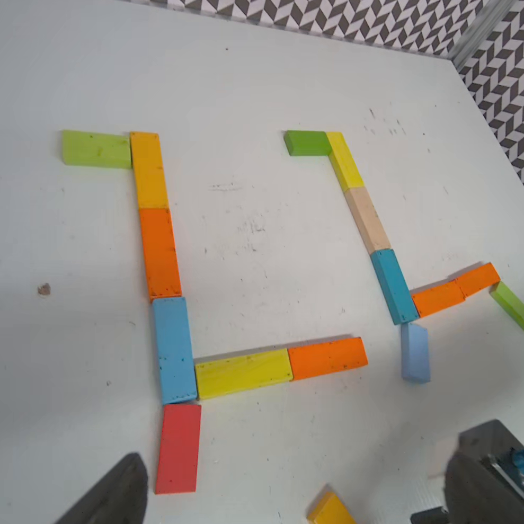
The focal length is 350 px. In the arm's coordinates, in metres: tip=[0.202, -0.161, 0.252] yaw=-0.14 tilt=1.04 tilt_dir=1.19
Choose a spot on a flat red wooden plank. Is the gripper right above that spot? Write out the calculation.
Flat red wooden plank: at (177, 449)
Where the gripper would land: (166, 471)
Error right in the image ≈ 0.006 m
Error up in the image ≈ 0.014 m
Image right, in the arm's axes = (cos(yaw), sin(yaw)) = (cos(-0.14), sin(-0.14)) = (0.990, -0.140)
Image up, in the arm's axes = (-sin(yaw), cos(yaw)) = (0.140, 0.990)
Move = error right × image right + error up × image up = 0.006 × (0.990, -0.140) + 0.014 × (0.140, 0.990) = (0.008, 0.013) m
New position = tip + move = (0.202, -0.161) + (0.008, 0.013) = (0.210, -0.148) m
Distance to move = √(0.008² + 0.013²) = 0.015 m
Lined up (within 0.02 m)? 0.015 < 0.02, so yes
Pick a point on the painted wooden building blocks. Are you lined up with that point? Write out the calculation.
Painted wooden building blocks: at (160, 250)
Where the gripper would land: (166, 471)
Error right in the image ≈ -0.032 m
Error up in the image ≈ 0.171 m
Image right, in the arm's axes = (cos(yaw), sin(yaw)) = (cos(-0.14), sin(-0.14)) = (0.990, -0.140)
Image up, in the arm's axes = (-sin(yaw), cos(yaw)) = (0.140, 0.990)
Move = error right × image right + error up × image up = -0.032 × (0.990, -0.140) + 0.171 × (0.140, 0.990) = (-0.008, 0.174) m
New position = tip + move = (0.202, -0.161) + (-0.008, 0.174) = (0.194, 0.013) m
Distance to move = √((-0.008)² + 0.174²) = 0.174 m
Lined up (within 0.02 m)? 0.174 ≥ 0.02, so no
